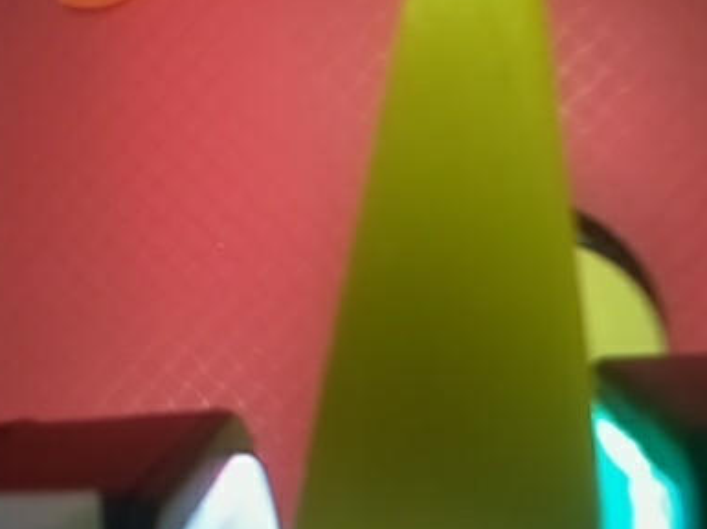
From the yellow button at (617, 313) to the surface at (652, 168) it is 2.2 inches.
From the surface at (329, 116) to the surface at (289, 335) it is 2.7 inches.
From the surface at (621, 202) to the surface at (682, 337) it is 1.8 inches.
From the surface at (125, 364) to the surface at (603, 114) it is 6.6 inches.
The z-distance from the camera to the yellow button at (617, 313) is 5.6 inches.
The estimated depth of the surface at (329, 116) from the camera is 7.1 inches.
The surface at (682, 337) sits 6.9 inches from the camera.
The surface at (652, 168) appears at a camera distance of 6.7 inches.
